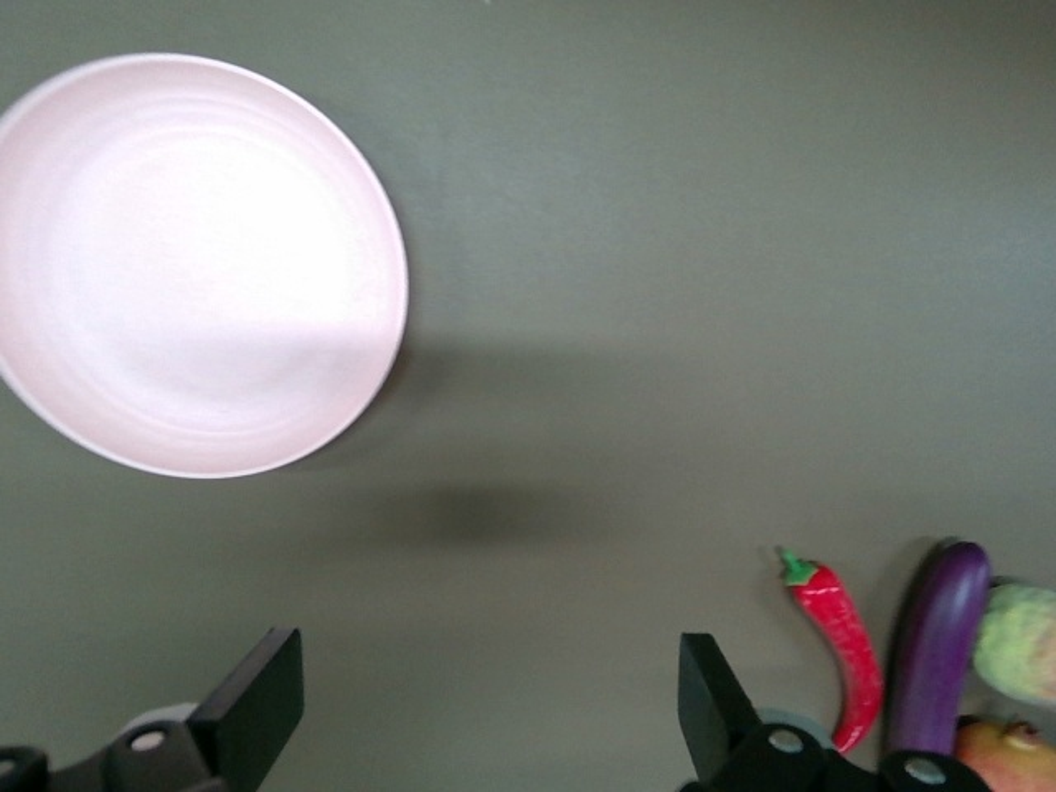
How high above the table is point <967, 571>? Around 26 mm
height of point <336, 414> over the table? Around 17 mm
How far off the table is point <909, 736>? Around 22 mm
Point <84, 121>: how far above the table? Around 18 mm
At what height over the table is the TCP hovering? Around 203 mm
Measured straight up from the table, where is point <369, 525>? Around 0 mm
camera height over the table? Around 351 mm
